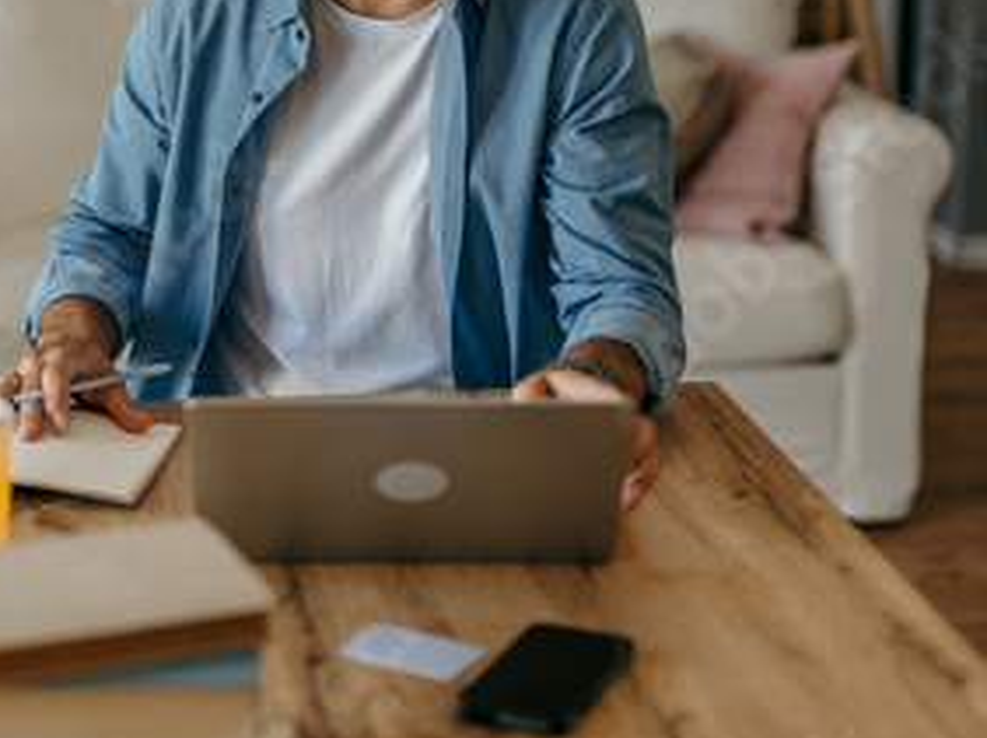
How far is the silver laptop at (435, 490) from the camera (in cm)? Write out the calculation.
Edge pixels: (190, 479), (624, 479)
Physical span across the view ≈ 27.7 cm
Span in the image = 624 - 190 = 434 px
Focal length ≈ 2070 px
Depth = focal length · physical span / span in the image = 2070 · 27.7 / 434 = 132.1 cm
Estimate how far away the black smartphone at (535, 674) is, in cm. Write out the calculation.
Edge pixels: (458, 719), (633, 646)
Physical span across the view ≈ 11.0 cm
Span in the image = √((633 - 458)² + (719 - 646)²) = 190 px
Depth = focal length · physical span / span in the image = 2070 · 11.0 / 190 = 119.8 cm
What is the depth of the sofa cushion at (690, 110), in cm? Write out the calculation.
Edge pixels: (654, 40), (683, 182)
Physical span across the view ≈ 24.1 cm
Span in the image = √((683 - 654)² + (182 - 40)²) = 145 px
Depth = focal length · physical span / span in the image = 2070 · 24.1 / 145 = 344.0 cm
